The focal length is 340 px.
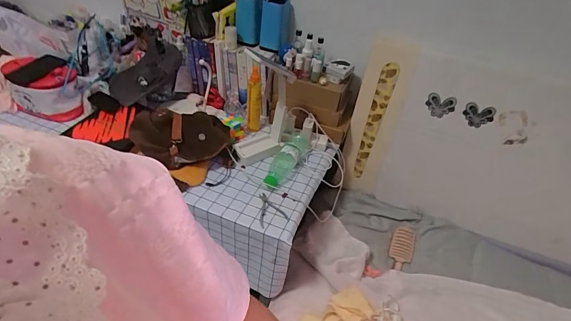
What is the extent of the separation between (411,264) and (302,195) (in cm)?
44.0

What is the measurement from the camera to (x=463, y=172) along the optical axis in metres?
1.057

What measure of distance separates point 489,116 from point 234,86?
30.39 inches

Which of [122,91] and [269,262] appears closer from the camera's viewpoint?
[269,262]

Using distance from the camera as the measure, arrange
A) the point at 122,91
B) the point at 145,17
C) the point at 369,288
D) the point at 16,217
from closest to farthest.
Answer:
the point at 16,217
the point at 369,288
the point at 122,91
the point at 145,17

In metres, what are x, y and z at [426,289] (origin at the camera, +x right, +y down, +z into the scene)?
(0.412, 0.375, 0.984)

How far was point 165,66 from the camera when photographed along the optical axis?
44.07 inches

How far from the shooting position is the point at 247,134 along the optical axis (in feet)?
3.598

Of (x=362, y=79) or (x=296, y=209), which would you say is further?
(x=362, y=79)

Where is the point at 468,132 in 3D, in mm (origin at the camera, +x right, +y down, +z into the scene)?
(533, -82, 984)

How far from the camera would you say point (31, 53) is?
42.16 inches

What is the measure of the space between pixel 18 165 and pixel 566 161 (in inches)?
46.28

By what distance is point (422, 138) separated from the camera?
1.040 metres

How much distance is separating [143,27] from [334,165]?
85.0 centimetres

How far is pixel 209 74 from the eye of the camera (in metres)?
1.095

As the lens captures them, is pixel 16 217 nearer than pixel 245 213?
Yes

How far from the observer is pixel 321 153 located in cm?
104.6

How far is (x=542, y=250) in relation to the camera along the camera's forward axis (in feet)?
3.431

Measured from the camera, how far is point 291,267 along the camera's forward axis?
1025 millimetres

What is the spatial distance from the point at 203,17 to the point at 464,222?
41.59 inches

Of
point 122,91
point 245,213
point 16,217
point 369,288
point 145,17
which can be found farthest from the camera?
point 145,17

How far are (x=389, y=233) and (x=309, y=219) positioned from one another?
276 millimetres

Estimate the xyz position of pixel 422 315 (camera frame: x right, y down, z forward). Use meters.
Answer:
(0.376, 0.424, 0.923)
